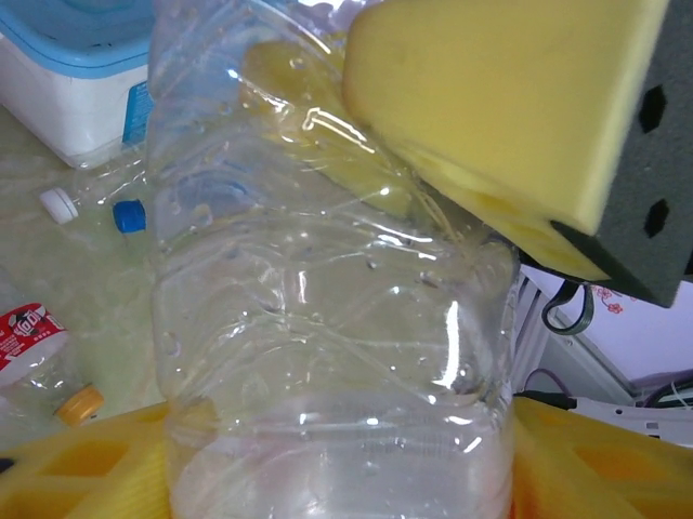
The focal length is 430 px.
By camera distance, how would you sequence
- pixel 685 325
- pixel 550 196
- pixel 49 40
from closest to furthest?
pixel 550 196 < pixel 49 40 < pixel 685 325

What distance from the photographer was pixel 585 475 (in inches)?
2.41

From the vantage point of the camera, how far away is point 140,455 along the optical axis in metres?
0.067

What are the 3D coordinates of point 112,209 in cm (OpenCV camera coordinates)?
(-24.5, -5.2, 44.1)

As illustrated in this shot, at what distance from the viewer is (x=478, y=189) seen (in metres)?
0.060

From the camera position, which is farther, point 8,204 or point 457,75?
point 8,204

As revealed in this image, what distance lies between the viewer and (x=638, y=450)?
66 millimetres

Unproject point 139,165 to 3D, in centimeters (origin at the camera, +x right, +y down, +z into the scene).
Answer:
(-23.2, -10.4, 47.3)

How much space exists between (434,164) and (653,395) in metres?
0.798

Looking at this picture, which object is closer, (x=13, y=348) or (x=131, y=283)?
(x=13, y=348)

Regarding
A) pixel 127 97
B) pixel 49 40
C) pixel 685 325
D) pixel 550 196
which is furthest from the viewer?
pixel 685 325

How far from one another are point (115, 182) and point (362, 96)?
0.469 meters

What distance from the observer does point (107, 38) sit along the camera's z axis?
0.308 meters

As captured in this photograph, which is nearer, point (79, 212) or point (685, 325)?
point (79, 212)

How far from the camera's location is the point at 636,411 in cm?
37.4

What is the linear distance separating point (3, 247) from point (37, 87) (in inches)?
5.76

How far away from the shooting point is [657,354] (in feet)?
2.167

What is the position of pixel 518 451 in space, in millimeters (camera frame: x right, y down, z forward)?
(30, 34, 74)

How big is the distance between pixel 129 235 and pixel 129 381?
0.491ft

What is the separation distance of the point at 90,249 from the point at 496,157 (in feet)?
1.477

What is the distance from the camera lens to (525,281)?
0.713 metres

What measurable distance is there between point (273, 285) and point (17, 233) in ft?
1.419

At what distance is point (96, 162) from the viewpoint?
0.435 meters
